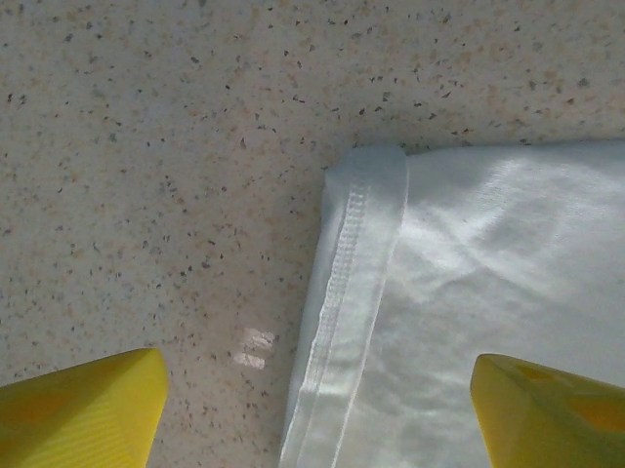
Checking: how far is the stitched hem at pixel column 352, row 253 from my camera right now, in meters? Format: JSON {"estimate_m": 0.127}
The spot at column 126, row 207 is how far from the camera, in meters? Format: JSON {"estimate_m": 0.173}
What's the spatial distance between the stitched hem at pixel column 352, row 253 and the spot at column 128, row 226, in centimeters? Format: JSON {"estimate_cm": 11.0}
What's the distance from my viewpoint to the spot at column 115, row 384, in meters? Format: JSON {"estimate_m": 0.074}
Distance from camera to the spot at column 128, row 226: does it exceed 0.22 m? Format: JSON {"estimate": false}
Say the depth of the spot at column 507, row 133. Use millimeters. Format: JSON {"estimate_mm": 140}
